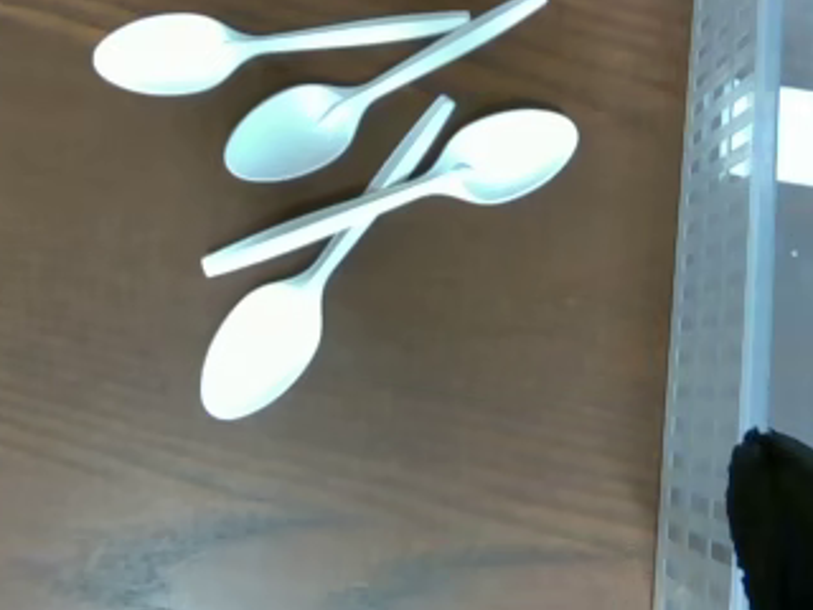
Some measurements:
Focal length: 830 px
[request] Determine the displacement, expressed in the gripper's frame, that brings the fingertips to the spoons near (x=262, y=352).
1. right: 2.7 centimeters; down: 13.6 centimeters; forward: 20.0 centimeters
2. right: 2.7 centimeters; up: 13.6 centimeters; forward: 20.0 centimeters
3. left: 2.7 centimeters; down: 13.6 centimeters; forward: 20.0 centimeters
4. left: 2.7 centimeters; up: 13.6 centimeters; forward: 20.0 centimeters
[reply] 3.
